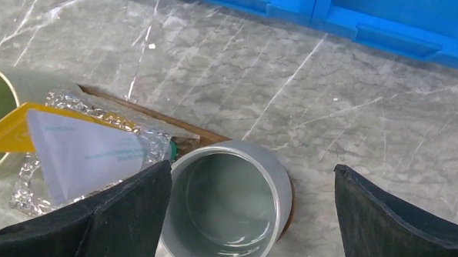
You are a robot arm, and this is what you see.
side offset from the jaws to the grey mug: left: 2.6 cm
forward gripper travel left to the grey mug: 5.8 cm
